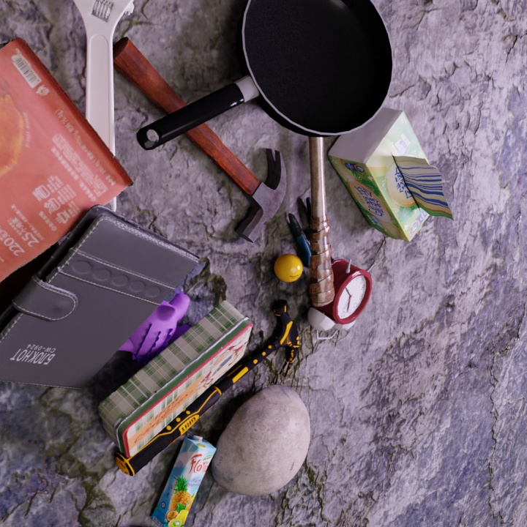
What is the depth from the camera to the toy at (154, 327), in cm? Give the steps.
Opposite edges: (189, 297), (132, 359)
Physical size parallel to the image plane ≈ 9.9 cm
Size in pixels = √((189 - 132)² + (359 - 297)²) = 84 px
Focal length ≈ 670 px
Depth = focal length · physical size / size in pixels = 670 · 9.9 / 84 = 79.0 cm
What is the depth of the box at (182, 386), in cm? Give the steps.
Opposite edges: (110, 437), (244, 315)
Physical size parallel to the image plane ≈ 22.3 cm
Size in pixels = √((244 - 110)² + (437 - 315)²) = 181 px
Depth = focal length · physical size / size in pixels = 670 · 22.3 / 181 = 82.5 cm
